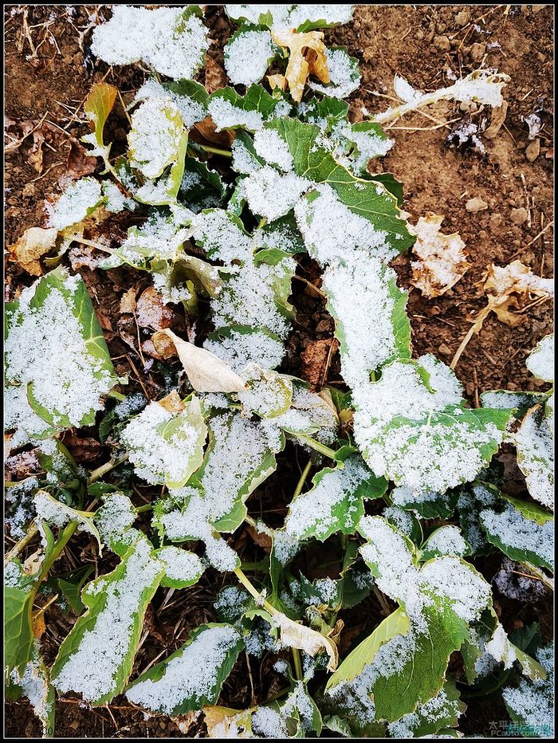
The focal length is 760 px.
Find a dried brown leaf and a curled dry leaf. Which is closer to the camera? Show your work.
Dried brown leaf: pixel (436, 257), depth: about 54.7 cm
Curled dry leaf: pixel (200, 365), depth: about 47.6 cm
Comparison: 47.6 < 54.7
Closer: curled dry leaf
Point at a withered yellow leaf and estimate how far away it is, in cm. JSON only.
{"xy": [302, 58], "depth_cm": 52.3}
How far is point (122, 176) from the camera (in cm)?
53.1
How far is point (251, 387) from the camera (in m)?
0.493
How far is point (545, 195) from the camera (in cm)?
55.8
